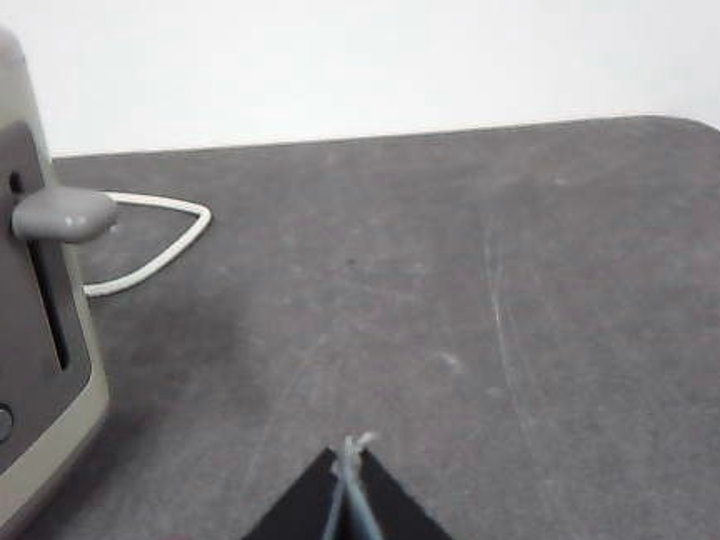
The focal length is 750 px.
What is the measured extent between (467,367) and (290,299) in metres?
0.128

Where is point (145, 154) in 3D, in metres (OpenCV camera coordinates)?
(-0.209, -0.113, 0.742)

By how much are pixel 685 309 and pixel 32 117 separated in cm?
34.5

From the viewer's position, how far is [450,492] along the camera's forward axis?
30.0cm

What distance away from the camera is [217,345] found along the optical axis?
0.413m

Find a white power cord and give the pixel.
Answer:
(162, 262)

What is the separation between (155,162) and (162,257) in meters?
0.229

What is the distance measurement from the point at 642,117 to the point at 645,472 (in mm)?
541

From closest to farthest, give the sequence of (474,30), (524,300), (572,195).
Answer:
(524,300) → (572,195) → (474,30)

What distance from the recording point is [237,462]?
0.324 metres

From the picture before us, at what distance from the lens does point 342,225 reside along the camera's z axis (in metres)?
0.559

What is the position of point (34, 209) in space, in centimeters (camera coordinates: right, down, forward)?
(-10.8, -2.0, 25.1)

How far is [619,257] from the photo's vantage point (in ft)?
1.597

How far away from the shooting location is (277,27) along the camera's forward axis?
0.710 meters

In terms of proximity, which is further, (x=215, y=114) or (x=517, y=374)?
(x=215, y=114)

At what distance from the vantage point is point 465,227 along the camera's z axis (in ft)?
1.784

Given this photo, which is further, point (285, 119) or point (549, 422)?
point (285, 119)

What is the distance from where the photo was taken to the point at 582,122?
766mm
